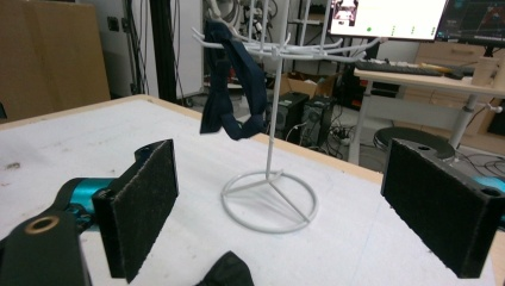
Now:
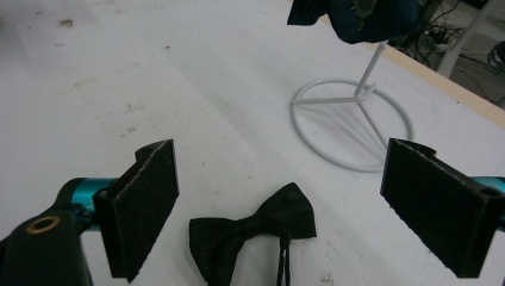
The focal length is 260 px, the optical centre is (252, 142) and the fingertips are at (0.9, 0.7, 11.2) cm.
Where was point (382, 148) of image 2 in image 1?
[296, 213]
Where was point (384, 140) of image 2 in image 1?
[296, 207]
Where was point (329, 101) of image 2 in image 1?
[248, 186]
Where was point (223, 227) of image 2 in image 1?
out of view
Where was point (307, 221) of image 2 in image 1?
[245, 277]
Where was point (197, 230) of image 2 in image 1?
out of view
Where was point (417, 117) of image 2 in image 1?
[317, 186]
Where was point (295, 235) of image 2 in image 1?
out of view
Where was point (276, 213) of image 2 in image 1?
[220, 276]
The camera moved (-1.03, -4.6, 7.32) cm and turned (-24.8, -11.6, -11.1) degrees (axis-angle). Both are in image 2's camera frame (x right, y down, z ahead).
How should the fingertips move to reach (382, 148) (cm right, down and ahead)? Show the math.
Match in image 1: (296, 213)
Lens distortion: small
Corrected for the turn = (296, 213) rotated by (24.8, 11.6, 11.1) degrees = (347, 112)
Disparity in y = 112 - 148 = -36 px
Pixels from centre = 112 - 142 = -30 px
Depth = (focal length × move down - pixels from centre × move ahead) / disparity = (260 × (-4.6) - (-30) × 7.32) / (-36) = (-1196 - (-219.6)) / (-36) = -976.4 / (-36) = 27.1 cm
Right of the camera = (x - centre x) × depth / focal length = (382 - 252) × 27.1 / 260 = 13.6 cm
Down from the camera = (y - centre y) × depth / focal length = (148 - 142) × 27.1 / 260 = 0.6 cm
From the fingertips = (right, down, depth) - fingertips = (13.6, 0.6, 27.1) - (0.9, 0.7, 11.2) = (12.7, -0.1, 15.9) cm
Would closing now pinch that exact spot? no
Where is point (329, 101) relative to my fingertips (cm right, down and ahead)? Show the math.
Match in image 1: (248, 186)
Lens distortion: small
Corrected for the turn = (248, 186) rotated by (24.8, 11.6, 11.1) degrees = (305, 75)
Disparity in y = 75 - 101 = -26 px
Pixels from centre = 75 - 142 = -67 px
Depth = (focal length × move down - pixels from centre × move ahead) / disparity = (260 × (-4.6) - (-67) × 7.32) / (-26) = (-1196 - (-490.44)) / (-26) = -705.56 / (-26) = 27.1 cm
Right of the camera = (x - centre x) × depth / focal length = (329 - 252) × 27.1 / 260 = 8.0 cm
Down from the camera = (y - centre y) × depth / focal length = (101 - 142) × 27.1 / 260 = -4.3 cm
From the fingertips = (right, down, depth) - fingertips = (8.0, -4.3, 27.1) - (0.9, 0.7, 11.2) = (7.1, -5.0, 15.9) cm
Would closing now pinch that exact spot? no
